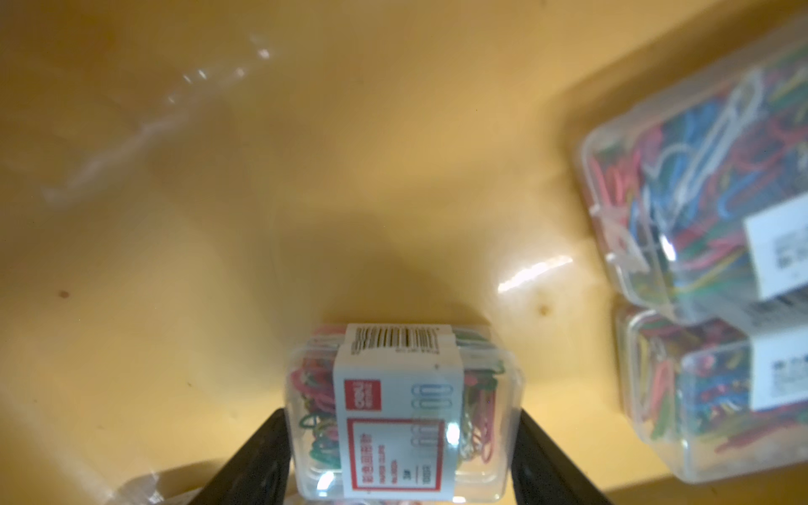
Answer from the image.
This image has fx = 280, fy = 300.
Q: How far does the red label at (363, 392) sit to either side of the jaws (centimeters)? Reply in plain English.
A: My estimate is 1.0 centimetres left.
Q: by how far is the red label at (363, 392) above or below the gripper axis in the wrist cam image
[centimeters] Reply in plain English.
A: 2.2 centimetres up in the tool frame.
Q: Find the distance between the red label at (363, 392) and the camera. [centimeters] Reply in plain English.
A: 7.7 centimetres.
